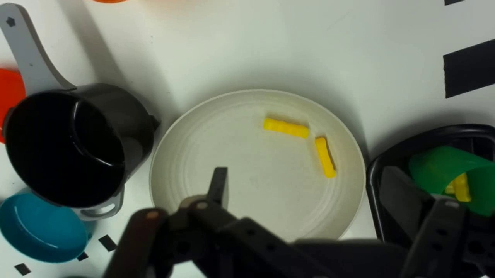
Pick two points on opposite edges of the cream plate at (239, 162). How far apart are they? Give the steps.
Physical span ≈ 23.5 cm
Opposite edges: (163, 136), (365, 185)
Span in the image = sqrt((365 - 163)^2 + (185 - 136)^2) = 208 px
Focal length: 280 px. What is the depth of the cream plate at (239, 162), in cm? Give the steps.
Distance from the camera = focal length * physical span / span in the image = 280 * 23.5 / 208 = 31.6 cm
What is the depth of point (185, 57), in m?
0.31
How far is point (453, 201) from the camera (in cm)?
11.6
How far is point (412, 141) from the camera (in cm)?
31.2
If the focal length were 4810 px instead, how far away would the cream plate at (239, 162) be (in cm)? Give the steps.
Distance from the camera = focal length * physical span / span in the image = 4810 * 23.5 / 208 = 543.4 cm
